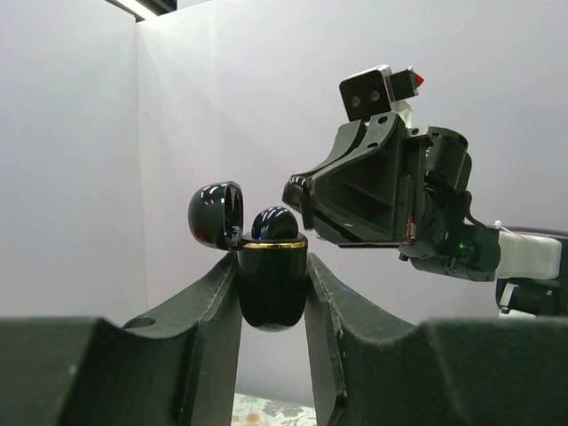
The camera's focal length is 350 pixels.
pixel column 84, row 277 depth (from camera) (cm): 80.3
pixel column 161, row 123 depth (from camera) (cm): 91.8
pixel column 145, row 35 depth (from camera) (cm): 91.6
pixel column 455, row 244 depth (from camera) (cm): 33.2
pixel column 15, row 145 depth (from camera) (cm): 66.8
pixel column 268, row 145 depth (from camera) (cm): 81.4
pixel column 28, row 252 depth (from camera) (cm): 69.0
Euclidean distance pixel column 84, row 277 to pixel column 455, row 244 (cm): 78.6
